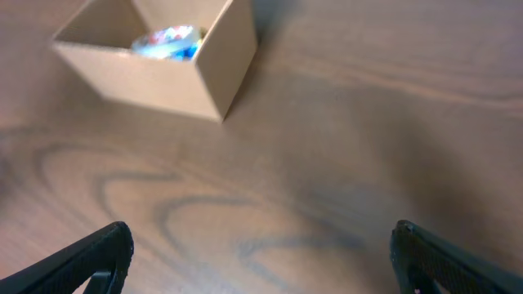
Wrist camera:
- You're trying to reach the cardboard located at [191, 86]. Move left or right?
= left
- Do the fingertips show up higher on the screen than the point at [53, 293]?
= yes
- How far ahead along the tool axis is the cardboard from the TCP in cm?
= 21
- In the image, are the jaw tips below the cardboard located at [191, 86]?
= yes
